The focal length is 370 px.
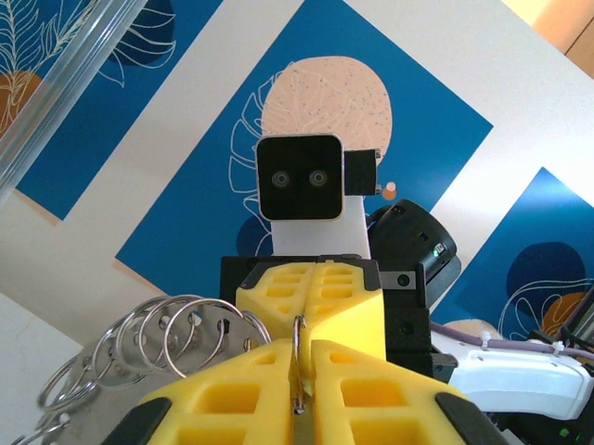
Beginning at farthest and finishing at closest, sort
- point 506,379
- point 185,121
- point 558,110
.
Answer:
point 558,110 > point 185,121 > point 506,379

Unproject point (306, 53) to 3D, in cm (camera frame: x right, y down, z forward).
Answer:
(1.6, -30.2, 65.1)

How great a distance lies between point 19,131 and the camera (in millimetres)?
603

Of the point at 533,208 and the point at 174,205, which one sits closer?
the point at 174,205

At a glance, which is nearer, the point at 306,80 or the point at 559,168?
the point at 306,80

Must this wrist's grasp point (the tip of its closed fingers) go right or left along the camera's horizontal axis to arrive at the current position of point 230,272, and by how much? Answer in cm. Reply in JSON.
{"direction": "left", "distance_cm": 3.4}

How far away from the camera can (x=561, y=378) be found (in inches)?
12.93

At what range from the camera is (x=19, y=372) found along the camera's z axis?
0.482 metres

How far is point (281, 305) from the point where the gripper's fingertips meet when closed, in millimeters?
24

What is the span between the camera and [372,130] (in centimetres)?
66.9

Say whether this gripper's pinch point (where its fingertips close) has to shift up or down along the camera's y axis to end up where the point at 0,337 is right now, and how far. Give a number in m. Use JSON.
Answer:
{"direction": "down", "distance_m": 0.129}

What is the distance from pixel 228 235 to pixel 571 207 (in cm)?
66.2

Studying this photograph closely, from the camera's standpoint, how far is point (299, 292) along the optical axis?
0.125 m

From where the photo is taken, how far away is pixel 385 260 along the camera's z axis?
0.798 ft

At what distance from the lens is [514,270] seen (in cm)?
70.6

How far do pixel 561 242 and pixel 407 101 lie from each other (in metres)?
0.410

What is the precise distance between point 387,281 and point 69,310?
0.674 metres

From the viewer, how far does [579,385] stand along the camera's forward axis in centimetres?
33.3

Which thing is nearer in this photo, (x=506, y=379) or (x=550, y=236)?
(x=506, y=379)

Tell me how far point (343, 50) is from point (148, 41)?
345mm

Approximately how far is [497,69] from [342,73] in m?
0.296

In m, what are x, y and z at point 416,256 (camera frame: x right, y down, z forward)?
(0.078, 0.023, 0.241)

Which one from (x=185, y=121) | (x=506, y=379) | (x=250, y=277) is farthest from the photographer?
(x=185, y=121)

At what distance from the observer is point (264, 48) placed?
0.646 m

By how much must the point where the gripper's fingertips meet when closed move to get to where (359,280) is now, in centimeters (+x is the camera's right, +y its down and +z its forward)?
(2.1, -1.3, 4.0)

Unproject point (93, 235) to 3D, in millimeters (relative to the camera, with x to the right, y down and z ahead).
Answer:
(-367, 25, 651)

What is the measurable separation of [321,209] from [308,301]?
0.233 feet
